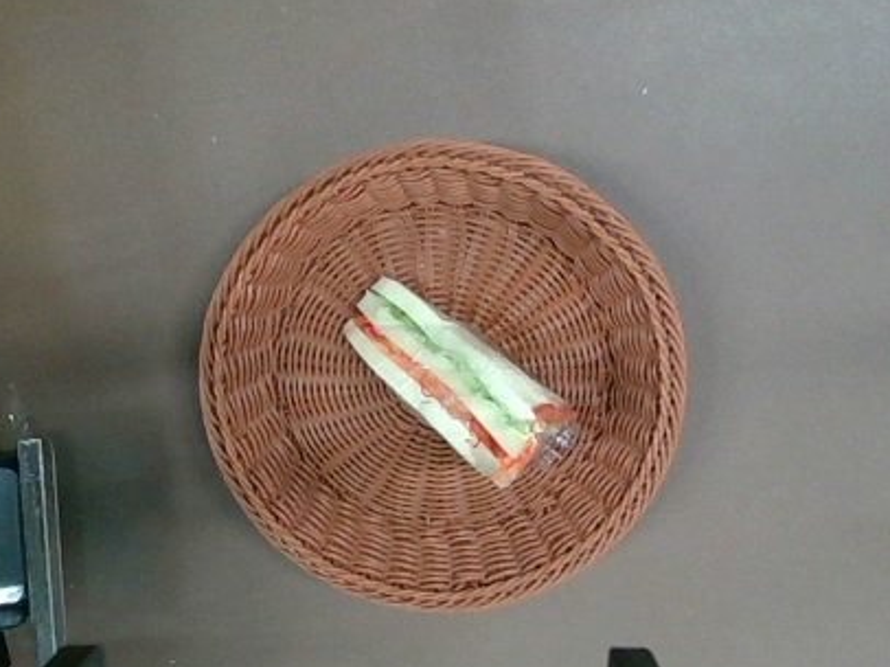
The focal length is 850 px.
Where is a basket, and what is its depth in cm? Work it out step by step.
Position in the image: (487, 229)
Endpoints: (202, 375), (685, 375)
Span in pixels = 685 − 202 = 483 px
Actual span ≈ 29.2 cm
Depth = focal length × actual span / span in pixels = 850 × 29.2 / 483 = 51.4 cm
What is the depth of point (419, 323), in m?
0.501
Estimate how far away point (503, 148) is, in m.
0.476
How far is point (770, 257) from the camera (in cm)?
54.1
